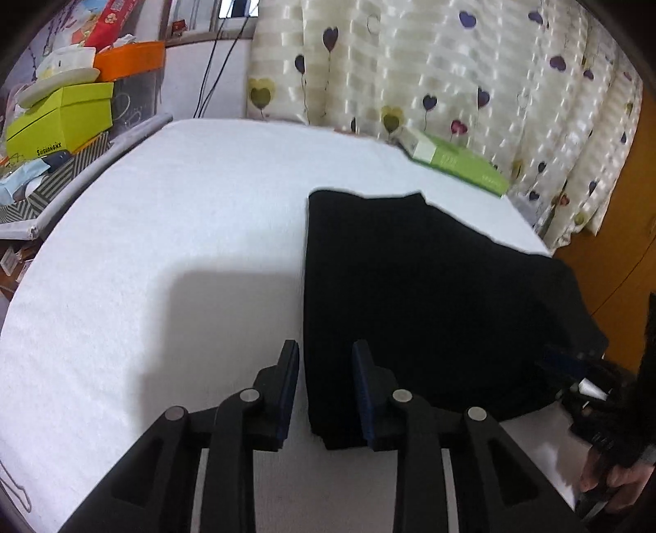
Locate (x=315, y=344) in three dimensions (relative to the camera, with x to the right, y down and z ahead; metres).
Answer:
(-0.004, 0.034, 0.136)

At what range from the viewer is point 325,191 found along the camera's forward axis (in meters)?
0.221

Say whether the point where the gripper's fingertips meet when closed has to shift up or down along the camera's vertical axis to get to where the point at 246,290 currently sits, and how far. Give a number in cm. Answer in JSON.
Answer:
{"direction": "up", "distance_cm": 3.0}

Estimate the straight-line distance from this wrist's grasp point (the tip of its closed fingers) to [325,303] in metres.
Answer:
0.031

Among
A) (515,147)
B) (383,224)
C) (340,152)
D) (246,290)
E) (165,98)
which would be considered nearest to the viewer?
(246,290)

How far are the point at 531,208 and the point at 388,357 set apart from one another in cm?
76.4

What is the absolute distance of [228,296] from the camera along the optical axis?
153mm

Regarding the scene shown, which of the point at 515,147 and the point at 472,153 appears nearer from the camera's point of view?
the point at 472,153

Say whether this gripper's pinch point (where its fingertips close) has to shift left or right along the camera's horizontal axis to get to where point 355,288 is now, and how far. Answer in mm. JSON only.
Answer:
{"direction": "right", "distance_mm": 21}

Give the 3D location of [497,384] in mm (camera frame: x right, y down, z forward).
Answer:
(122, 72, 136)

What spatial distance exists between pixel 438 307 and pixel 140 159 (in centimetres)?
39.1

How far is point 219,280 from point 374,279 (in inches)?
4.14

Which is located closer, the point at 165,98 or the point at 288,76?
the point at 288,76

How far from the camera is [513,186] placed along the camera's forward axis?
1.826 ft

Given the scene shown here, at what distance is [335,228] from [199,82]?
59.1cm

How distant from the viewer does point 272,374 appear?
0.093m

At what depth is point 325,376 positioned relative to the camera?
0.125 meters

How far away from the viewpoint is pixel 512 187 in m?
0.557

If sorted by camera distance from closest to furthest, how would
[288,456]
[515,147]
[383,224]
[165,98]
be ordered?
[288,456] < [383,224] < [165,98] < [515,147]

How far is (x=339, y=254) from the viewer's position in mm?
177

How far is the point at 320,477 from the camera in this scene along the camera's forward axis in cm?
9.7

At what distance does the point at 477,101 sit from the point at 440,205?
1.488 feet

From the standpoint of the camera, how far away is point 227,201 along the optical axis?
215mm

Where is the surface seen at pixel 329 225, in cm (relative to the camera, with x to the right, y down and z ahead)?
(0.5, -4.4, 19.4)

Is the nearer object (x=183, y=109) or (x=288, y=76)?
(x=288, y=76)

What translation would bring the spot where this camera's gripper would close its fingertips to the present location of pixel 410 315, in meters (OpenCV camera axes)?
(0.057, -0.013, 0.029)

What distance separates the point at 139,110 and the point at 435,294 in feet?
2.262
